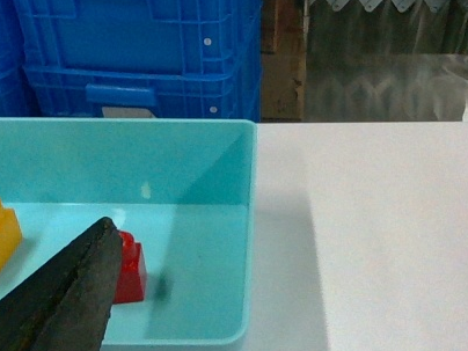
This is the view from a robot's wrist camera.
**Question:** Q: in the gripper's own frame, how should the end effector translate to align with the red block?
**Answer:** left: 4.5 inches / down: 8.6 inches

**Question:** how far is the hand from the crate seen at (172,180) at the finger tips
**Answer:** 15.0 inches

**Question:** How far ahead of the fingertips, along the approach axis, is the red block?
**Answer:** 6.8 inches

